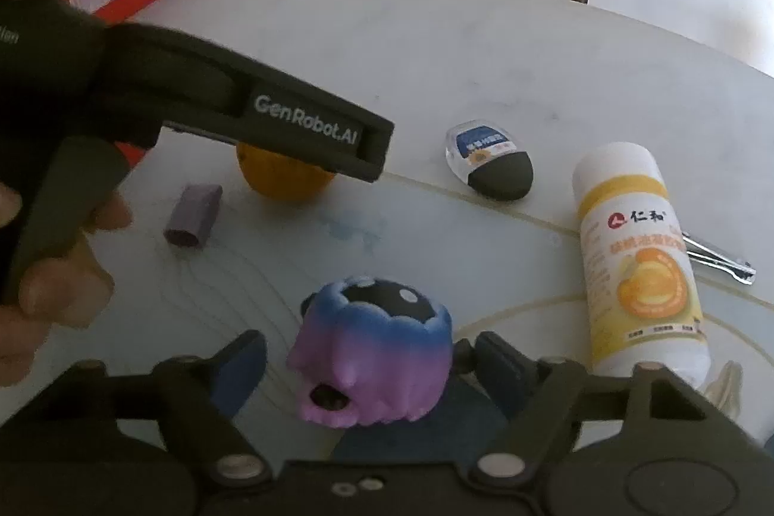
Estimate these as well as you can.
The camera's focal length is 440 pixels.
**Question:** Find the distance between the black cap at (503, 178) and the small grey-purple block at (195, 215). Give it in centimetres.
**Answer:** 15.5 cm.

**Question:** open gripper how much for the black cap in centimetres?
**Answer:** 2.2 cm.

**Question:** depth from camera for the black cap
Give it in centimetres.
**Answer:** 20.8 cm.

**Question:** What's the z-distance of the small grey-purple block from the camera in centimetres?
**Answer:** 21.2 cm.

